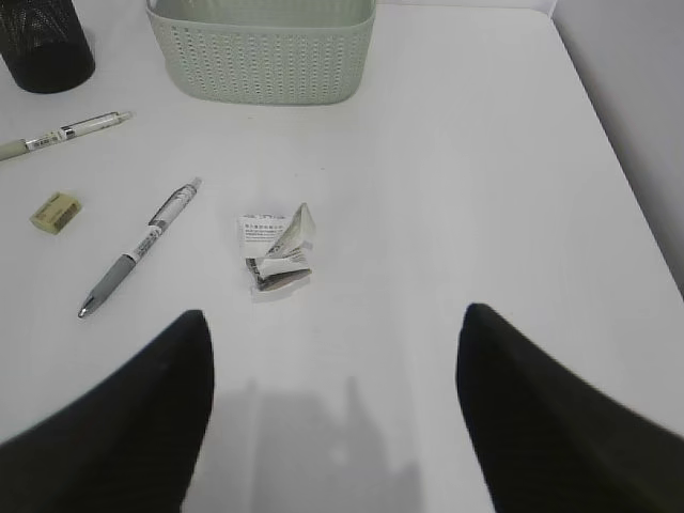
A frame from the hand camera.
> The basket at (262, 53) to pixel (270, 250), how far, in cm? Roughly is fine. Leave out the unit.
19
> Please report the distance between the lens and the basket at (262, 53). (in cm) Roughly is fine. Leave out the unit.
47
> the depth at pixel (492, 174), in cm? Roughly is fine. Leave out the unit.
48
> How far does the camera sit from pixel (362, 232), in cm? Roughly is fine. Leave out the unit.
43
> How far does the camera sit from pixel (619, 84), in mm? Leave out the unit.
533
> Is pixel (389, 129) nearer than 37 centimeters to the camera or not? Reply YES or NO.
NO
